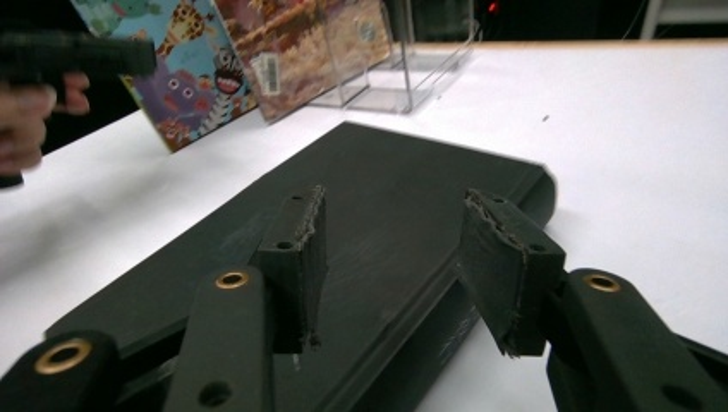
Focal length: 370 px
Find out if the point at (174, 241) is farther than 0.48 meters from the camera Nope
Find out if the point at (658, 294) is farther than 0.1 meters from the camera Yep
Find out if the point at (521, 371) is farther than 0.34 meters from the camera Nope
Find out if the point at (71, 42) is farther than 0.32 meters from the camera Nope
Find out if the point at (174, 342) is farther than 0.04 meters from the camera Yep
